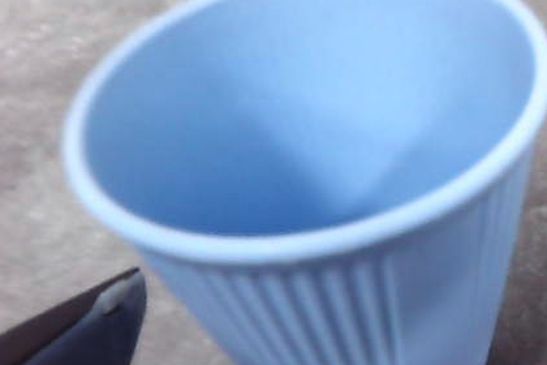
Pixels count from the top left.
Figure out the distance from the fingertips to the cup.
Around 1.7 inches
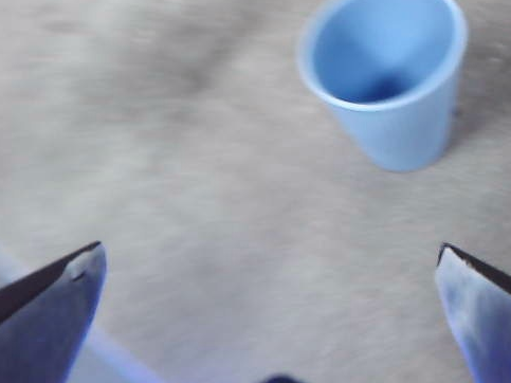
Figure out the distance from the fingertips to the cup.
Around 8.2 inches
